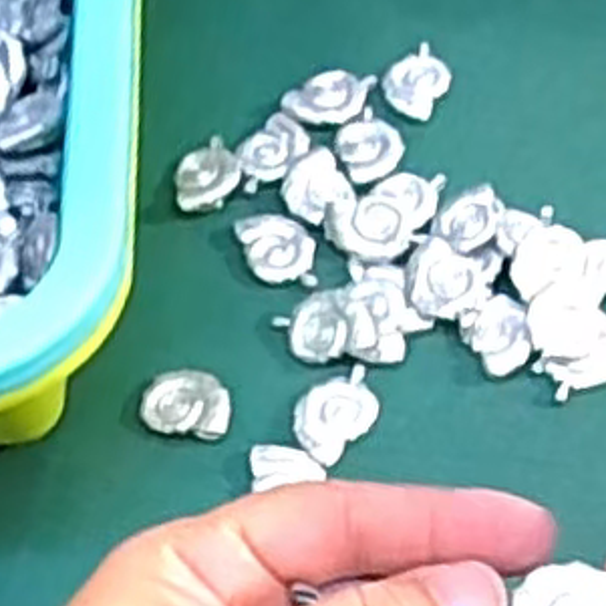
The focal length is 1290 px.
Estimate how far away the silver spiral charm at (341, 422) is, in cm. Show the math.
Endpoints: (365, 367), (295, 438)
True size ≈ 2.5 cm
Size in pixels = √((365 − 295)² + (438 − 367)²) = 100 px
Depth = focal length × true size / size in pixels = 1290 × 2.5 / 100 = 32.2 cm
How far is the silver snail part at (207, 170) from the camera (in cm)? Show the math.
Endpoints: (214, 136), (214, 210)
True size ≈ 2.1 cm
Size in pixels = 210 − 136 = 74 px
Depth = focal length × true size / size in pixels = 1290 × 2.1 / 74 = 36.6 cm
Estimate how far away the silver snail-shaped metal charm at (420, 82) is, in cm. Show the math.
Endpoints: (391, 108), (445, 62)
True size ≈ 2.1 cm
Size in pixels = √((445 − 391)² + (108 − 62)²) = 71 px
Depth = focal length × true size / size in pixels = 1290 × 2.1 / 71 = 38.2 cm
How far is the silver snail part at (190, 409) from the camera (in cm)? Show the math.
Endpoints: (138, 409), (232, 408)
True size ≈ 2.4 cm
Size in pixels = √((232 − 138)² + (409 − 408)²) = 94 px
Depth = focal length × true size / size in pixels = 1290 × 2.4 / 94 = 32.9 cm
